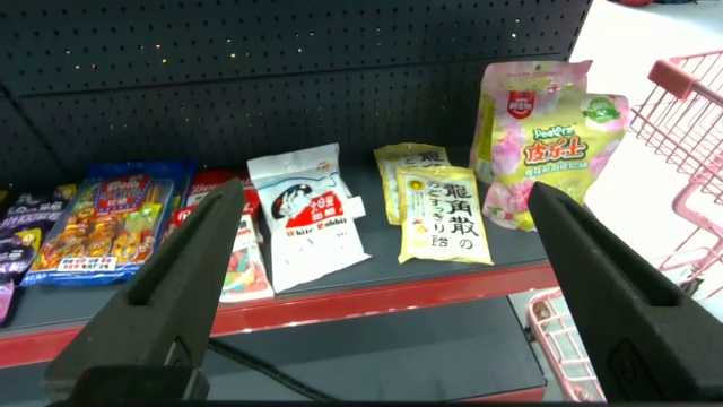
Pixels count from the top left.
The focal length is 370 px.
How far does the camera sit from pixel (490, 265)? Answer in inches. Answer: Around 20.6 inches.
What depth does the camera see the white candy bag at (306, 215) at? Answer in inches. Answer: Around 21.0 inches.
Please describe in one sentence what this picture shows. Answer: A robot gripper faces a dark store shelf with a red front edge, on which several colourful packaged snacks and candies are displayed, with pink shopping carts or baskets to the right.
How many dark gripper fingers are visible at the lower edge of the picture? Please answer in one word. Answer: Two
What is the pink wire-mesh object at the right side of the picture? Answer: A shopping cart or basket
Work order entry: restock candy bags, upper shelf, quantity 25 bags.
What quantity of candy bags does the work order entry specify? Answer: 25 bags
